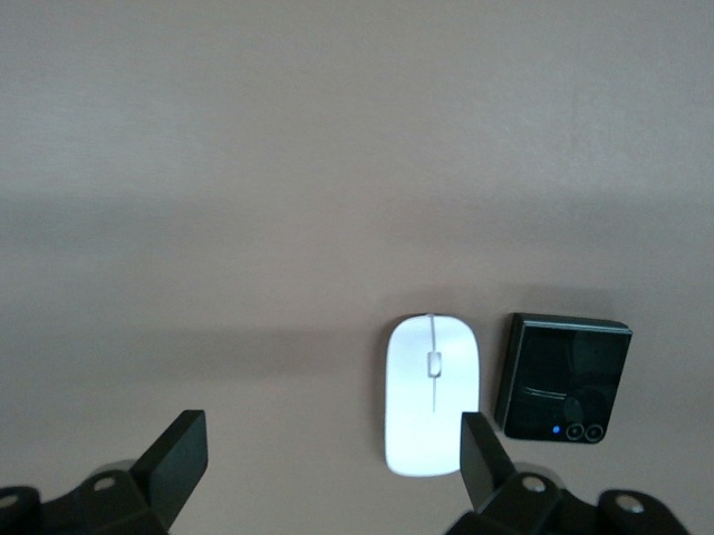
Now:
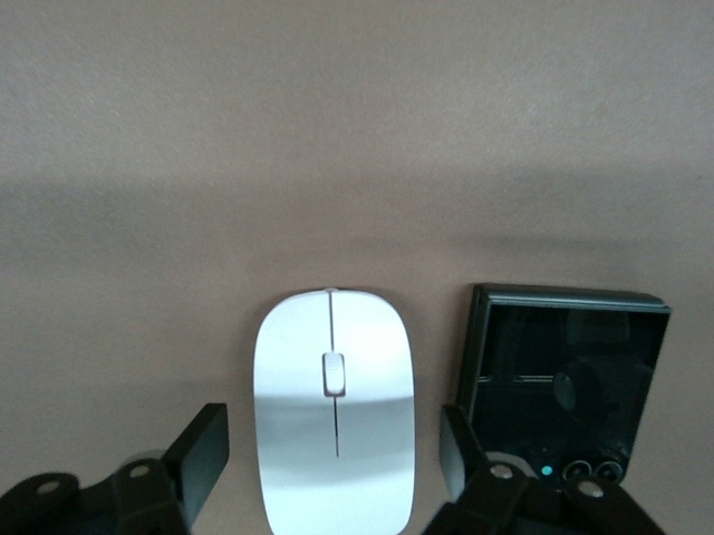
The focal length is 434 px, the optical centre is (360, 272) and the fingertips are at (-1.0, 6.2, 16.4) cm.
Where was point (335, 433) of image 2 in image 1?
[433, 398]
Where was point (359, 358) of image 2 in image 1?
[449, 356]
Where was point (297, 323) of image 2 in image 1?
[412, 334]
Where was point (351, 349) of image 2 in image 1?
[445, 350]
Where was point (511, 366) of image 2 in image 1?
[534, 372]
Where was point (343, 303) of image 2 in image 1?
[440, 323]
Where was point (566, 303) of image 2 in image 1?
[570, 327]
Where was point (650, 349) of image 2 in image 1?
[619, 357]
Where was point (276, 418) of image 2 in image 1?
[399, 389]
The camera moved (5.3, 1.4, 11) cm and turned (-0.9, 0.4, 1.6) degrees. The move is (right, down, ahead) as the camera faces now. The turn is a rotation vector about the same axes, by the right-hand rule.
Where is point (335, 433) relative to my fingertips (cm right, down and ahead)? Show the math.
Same point in image 1: (433, 398)
Lens distortion: small
Corrected for the turn = (433, 398) rotated by (0.9, -0.4, -1.6) degrees = (433, 388)
Parallax in x = 433 - 335 = 98 px
Pixels from centre = 433 - 360 = 73 px
Depth = (focal length · move right - pixels from centre · move ahead) / parallax = (434 · 5.3 - 73 · 11) / 98 = (2300.2 - 803) / 98 = 1497.2 / 98 = 15.3 cm
Right of the camera = (x - centre x) · depth / focal length = (335 - 360) · 15.3 / 434 = -0.9 cm
Down from the camera = (y - centre y) · depth / focal length = (433 - 272) · 15.3 / 434 = 5.7 cm
Offset = (right, down, depth) - fingertips = (-0.9, 5.7, 15.3) - (-1.0, 6.2, 16.4) = (0.1, -0.5, -1.1) cm
Would closing now pinch that exact spot? yes
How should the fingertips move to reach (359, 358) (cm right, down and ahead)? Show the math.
Same point in image 1: (449, 356)
Lens distortion: small
Corrected for the turn = (449, 356) rotated by (0.9, -0.4, -1.6) degrees = (448, 346)
Parallax in x = 448 - 359 = 89 px
Pixels from centre = 448 - 360 = 88 px
Depth = (focal length · move right - pixels from centre · move ahead) / parallax = (434 · 5.3 - 88 · 11) / 89 = (2300.2 - 968) / 89 = 1332.2 / 89 = 15.0 cm
Right of the camera = (x - centre x) · depth / focal length = (359 - 360) · 15.0 / 434 = 0.0 cm
Down from the camera = (y - centre y) · depth / focal length = (358 - 272) · 15.0 / 434 = 3.0 cm
Offset = (right, down, depth) - fingertips = (0.0, 3.0, 15.0) - (-1.0, 6.2, 16.4) = (1.0, -3.2, -1.4) cm
Would closing now pinch that exact spot? no
